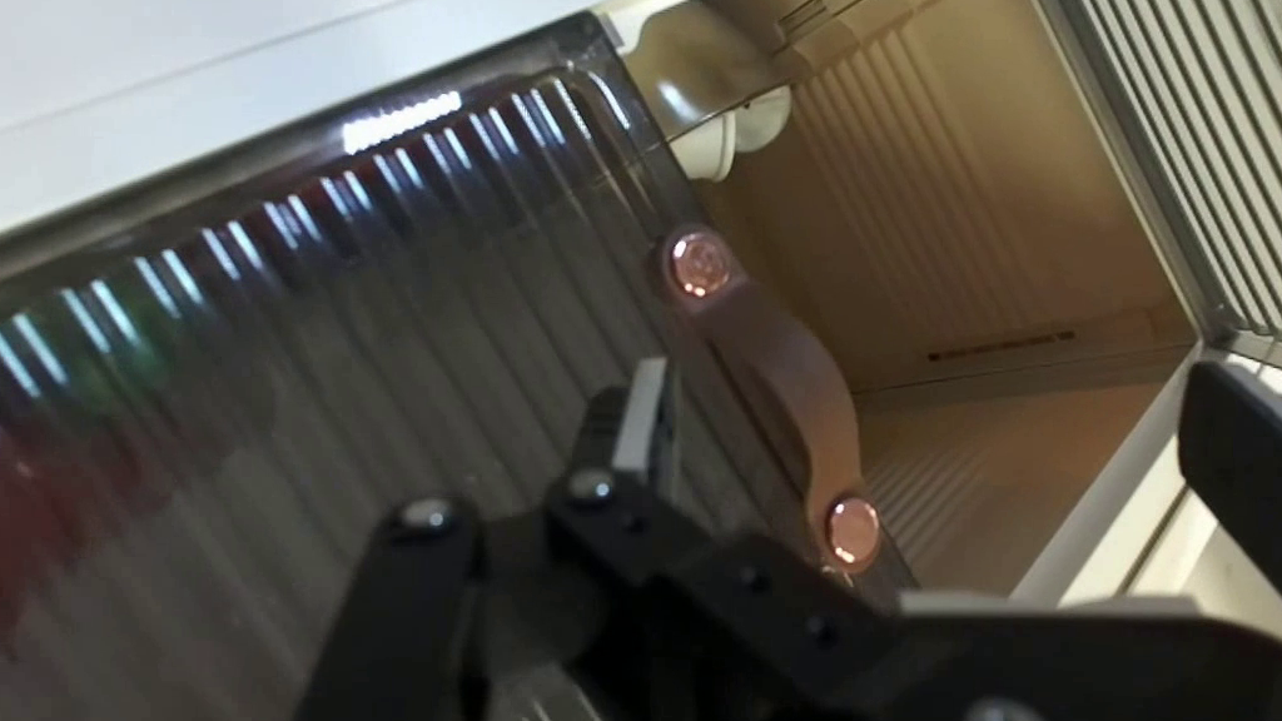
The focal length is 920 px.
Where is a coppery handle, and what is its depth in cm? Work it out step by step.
Position in the image: (771, 353)
Edges: (685, 227), (879, 539)
Apparent span = sqrt((879 - 685)^2 + (539 - 227)^2) = 367 px
Physical span ≈ 9.2 cm
Depth = focal length * physical span / apparent span = 920 * 9.2 / 367 = 23.1 cm
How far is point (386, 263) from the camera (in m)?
0.187
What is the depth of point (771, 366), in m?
0.220
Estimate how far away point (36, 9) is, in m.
0.160
